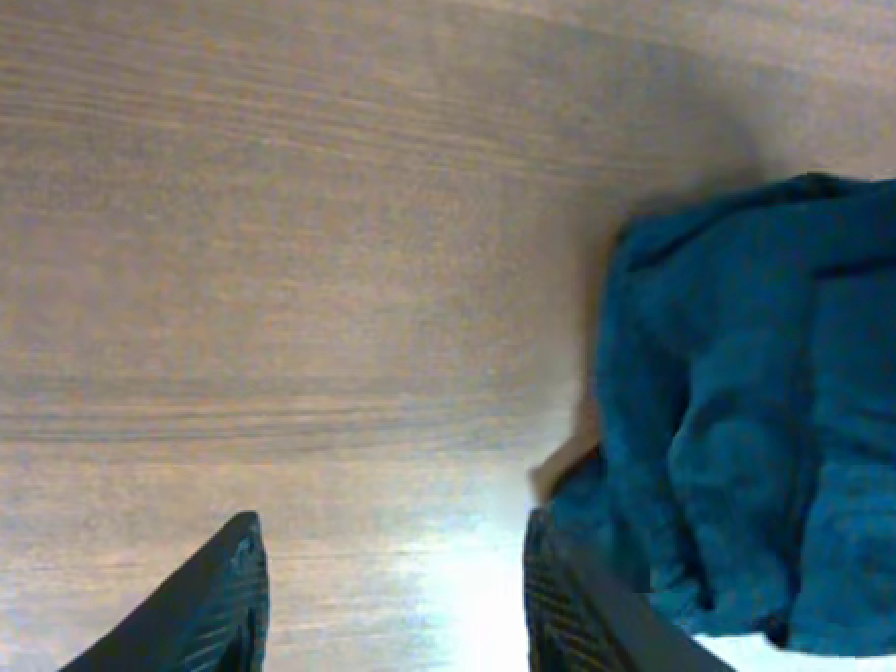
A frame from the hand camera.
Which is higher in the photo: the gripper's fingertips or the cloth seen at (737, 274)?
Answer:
the cloth seen at (737, 274)
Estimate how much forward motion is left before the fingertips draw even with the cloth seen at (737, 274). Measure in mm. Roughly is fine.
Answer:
293
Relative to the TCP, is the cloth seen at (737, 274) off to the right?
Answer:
yep
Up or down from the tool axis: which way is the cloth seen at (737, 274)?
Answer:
down
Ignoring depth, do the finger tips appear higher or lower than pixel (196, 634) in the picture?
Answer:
higher
